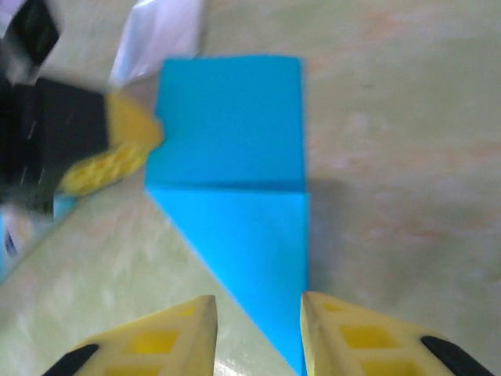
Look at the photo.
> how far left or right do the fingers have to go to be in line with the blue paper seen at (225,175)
Left 1.8 cm
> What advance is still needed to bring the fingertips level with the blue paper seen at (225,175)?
10.0 cm
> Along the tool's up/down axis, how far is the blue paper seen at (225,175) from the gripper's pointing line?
Up 0.2 cm
